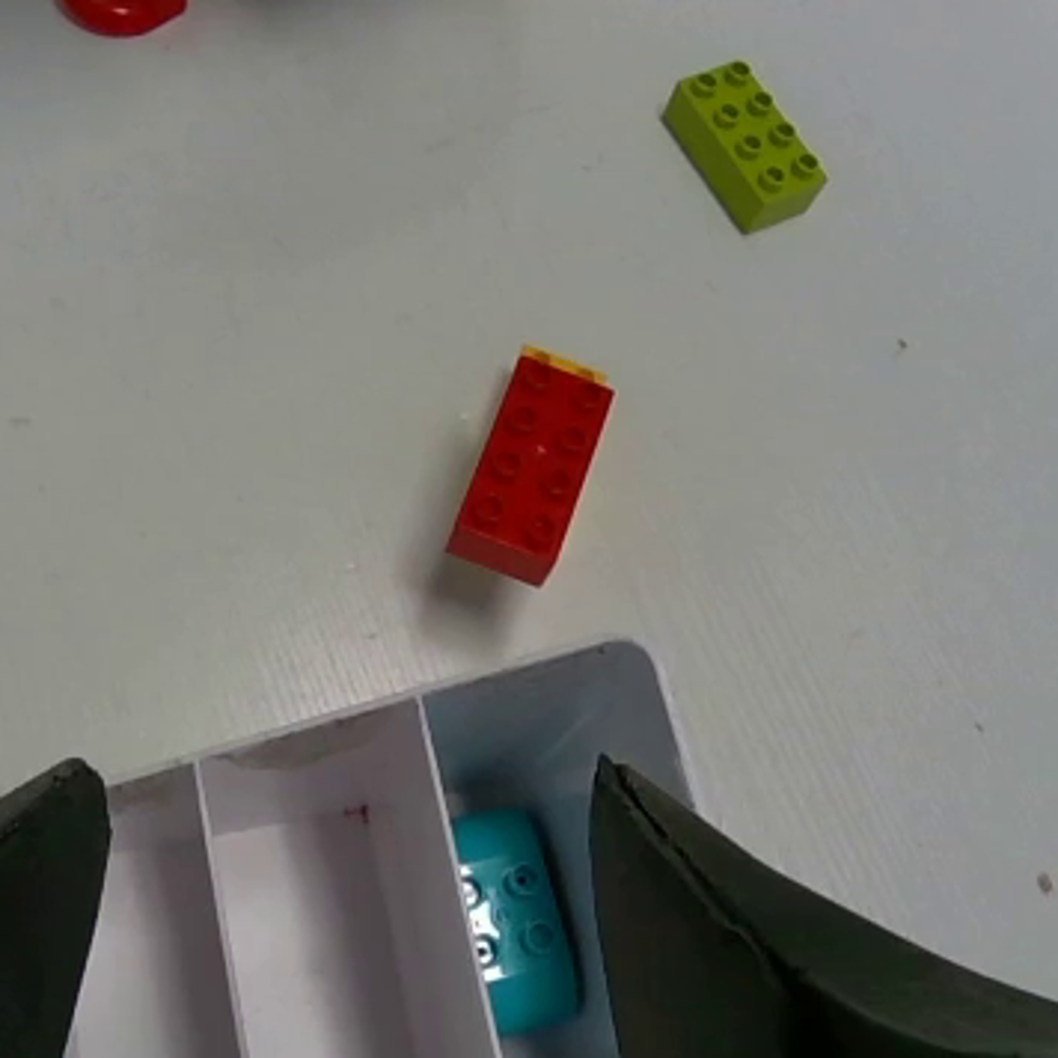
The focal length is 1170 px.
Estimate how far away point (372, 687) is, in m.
0.378
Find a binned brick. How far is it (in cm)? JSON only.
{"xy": [506, 928], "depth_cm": 31.7}
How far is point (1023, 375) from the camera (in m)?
0.452
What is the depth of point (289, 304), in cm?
42.0
